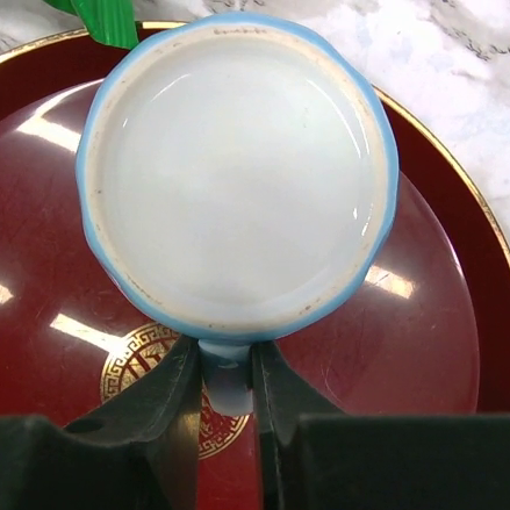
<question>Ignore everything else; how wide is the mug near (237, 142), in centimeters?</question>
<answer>7.8 centimeters.</answer>
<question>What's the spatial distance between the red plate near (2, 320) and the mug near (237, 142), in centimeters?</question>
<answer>15.3 centimeters.</answer>
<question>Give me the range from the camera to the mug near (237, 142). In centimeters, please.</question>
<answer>10.9 centimeters.</answer>
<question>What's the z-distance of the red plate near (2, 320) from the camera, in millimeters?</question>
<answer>205 millimeters.</answer>
